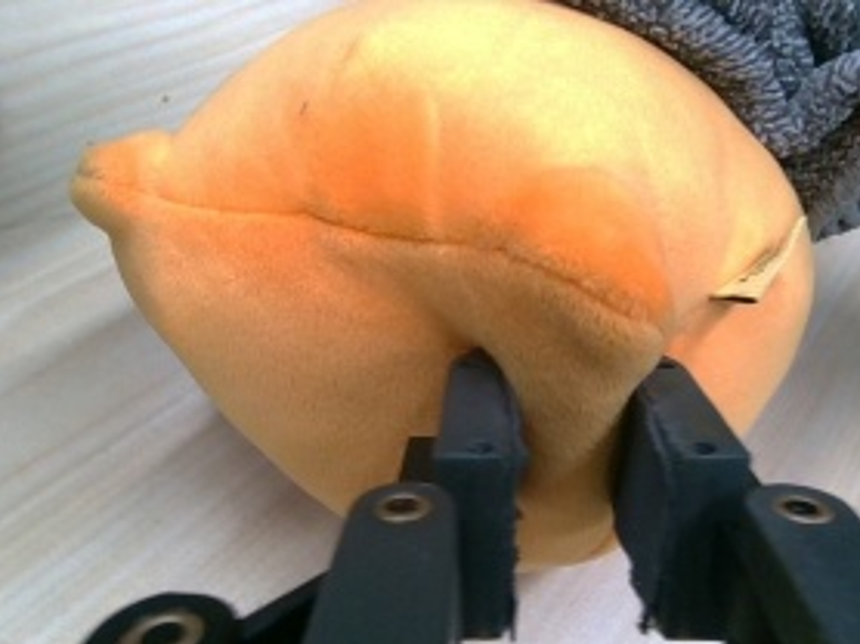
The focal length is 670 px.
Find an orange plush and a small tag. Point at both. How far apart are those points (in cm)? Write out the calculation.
Orange plush: pixel (462, 178), depth ≈ 9.1 cm
Small tag: pixel (743, 289), depth ≈ 10.0 cm
Offset across the image ≈ 4.4 cm
Depth offset = 10.0 - 9.1 = 0.9 cm
Straight-line distance = √(offset across the image² + depth offset²) = √(4.4² + 0.9²) = 4.5 cm
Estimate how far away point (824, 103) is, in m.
0.135
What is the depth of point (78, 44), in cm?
23.2
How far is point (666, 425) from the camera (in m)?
0.081
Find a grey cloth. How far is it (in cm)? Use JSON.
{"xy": [833, 94], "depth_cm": 13.4}
